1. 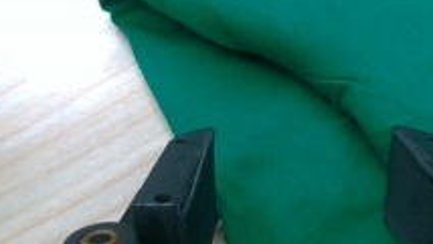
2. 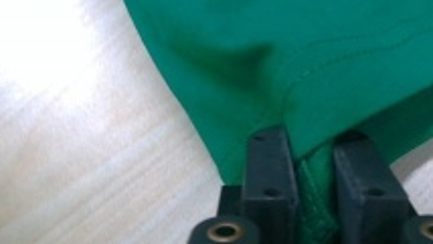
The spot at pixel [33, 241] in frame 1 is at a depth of 116 millimeters.
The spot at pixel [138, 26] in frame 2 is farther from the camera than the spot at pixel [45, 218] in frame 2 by 27 millimeters.
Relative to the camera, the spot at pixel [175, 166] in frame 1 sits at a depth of 82 millimeters.
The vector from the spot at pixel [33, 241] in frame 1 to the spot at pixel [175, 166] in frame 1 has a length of 56 millimeters.
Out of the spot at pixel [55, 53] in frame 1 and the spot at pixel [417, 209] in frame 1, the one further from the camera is the spot at pixel [55, 53] in frame 1.
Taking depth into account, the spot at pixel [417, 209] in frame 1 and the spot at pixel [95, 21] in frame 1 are 120 millimeters apart.
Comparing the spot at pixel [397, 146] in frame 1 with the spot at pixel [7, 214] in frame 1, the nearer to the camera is the spot at pixel [397, 146] in frame 1.
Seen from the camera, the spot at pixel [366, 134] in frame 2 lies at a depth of 98 millimeters.
